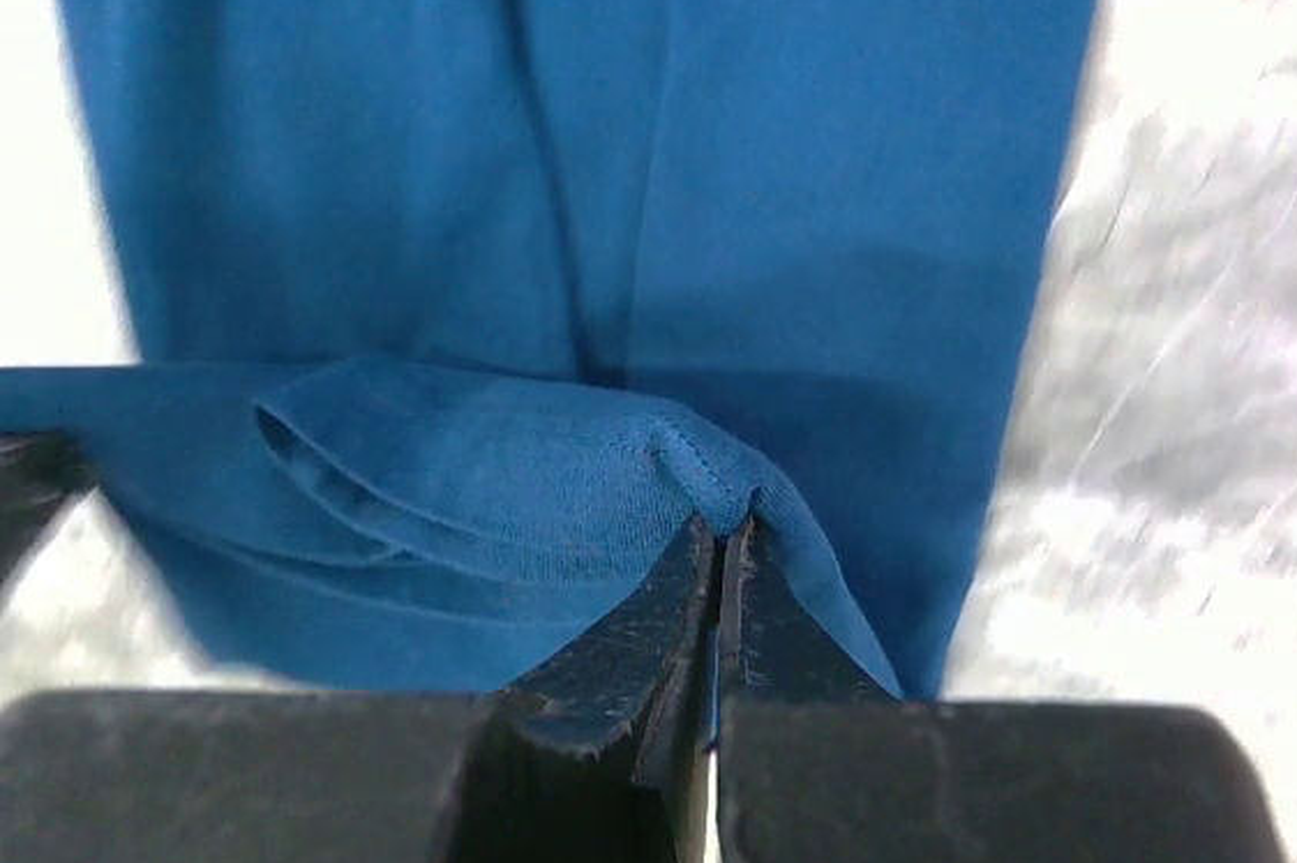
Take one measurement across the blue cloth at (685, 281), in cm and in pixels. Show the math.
Physical size ≈ 21.1 cm
Endpoints: (120, 273), (1034, 287)
Size in the image = √((1034 − 120)² + (287 − 273)²) = 914 px
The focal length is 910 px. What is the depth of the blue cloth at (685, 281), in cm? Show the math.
Distance = focal length × physical size ÷ size in the image = 910 × 21.1 ÷ 914 = 21.0 cm
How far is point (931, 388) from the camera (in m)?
0.195
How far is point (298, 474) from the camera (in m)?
0.177
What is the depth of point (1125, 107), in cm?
17.5
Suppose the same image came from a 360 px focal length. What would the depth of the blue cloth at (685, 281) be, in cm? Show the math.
Distance = focal length × physical size ÷ size in the image = 360 × 21.1 ÷ 914 = 8.3 cm
